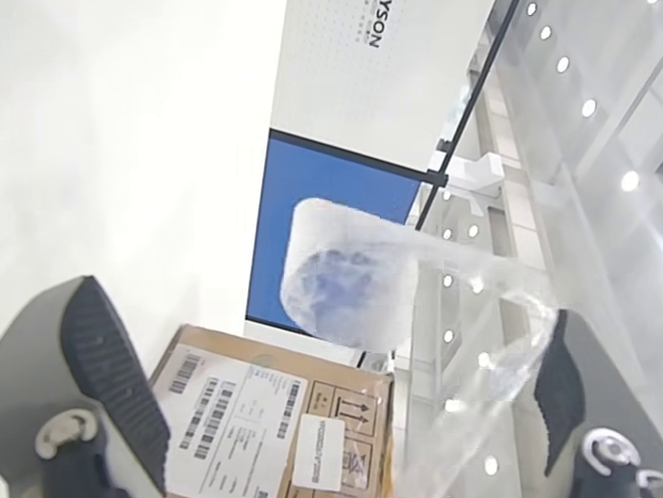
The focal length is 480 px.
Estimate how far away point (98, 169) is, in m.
0.180
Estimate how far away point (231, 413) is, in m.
0.302
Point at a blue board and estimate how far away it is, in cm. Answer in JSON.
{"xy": [298, 174], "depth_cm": 265.1}
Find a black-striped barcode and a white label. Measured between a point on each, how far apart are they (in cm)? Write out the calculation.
Black-striped barcode: pixel (227, 386), depth ≈ 31.5 cm
White label: pixel (320, 437), depth ≈ 30.6 cm
Difference in the image plane ≈ 6.9 cm
Depth difference = 31.5 − 30.6 = 0.9 cm
Straight-line distance = √(difference in the image plane² + depth difference²) = √(6.9² + 0.9²) = 7.0 cm
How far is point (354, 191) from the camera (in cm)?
266.0
